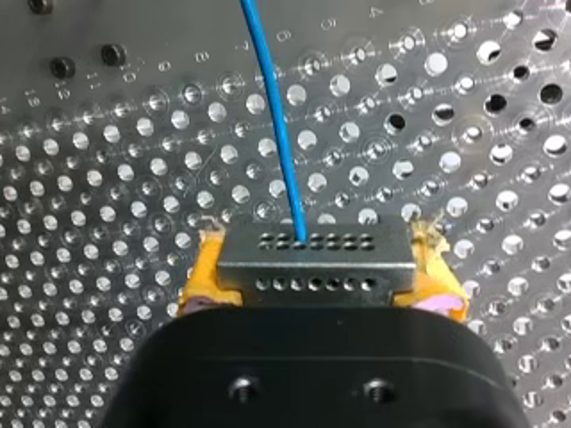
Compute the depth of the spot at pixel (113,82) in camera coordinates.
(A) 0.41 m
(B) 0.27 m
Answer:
(B)
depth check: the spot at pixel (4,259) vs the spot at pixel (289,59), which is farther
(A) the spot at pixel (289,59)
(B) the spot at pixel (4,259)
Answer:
(B)
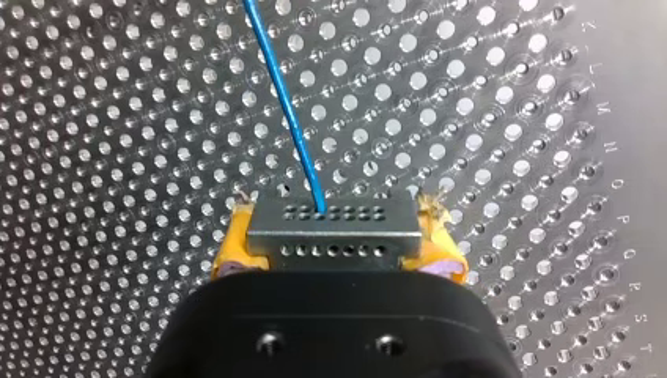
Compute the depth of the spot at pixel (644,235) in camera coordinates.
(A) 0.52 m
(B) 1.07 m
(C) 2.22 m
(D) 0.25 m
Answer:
(D)
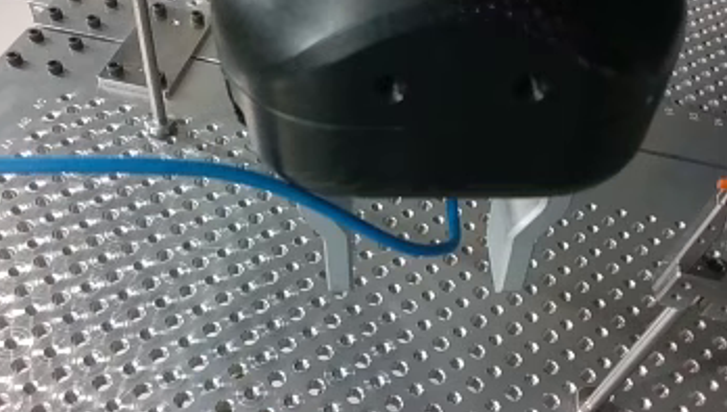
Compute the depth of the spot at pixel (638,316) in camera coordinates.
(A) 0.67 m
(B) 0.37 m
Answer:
(B)
